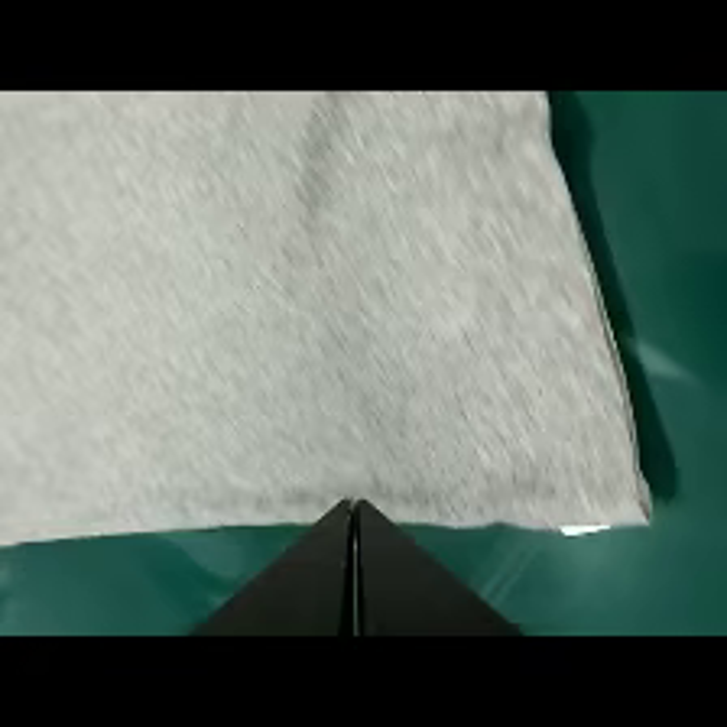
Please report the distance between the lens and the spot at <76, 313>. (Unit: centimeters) I'd say 33.7cm.
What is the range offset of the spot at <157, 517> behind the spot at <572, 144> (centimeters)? Looks like 14.5cm.
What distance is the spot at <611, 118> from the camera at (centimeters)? That's 20.1cm.
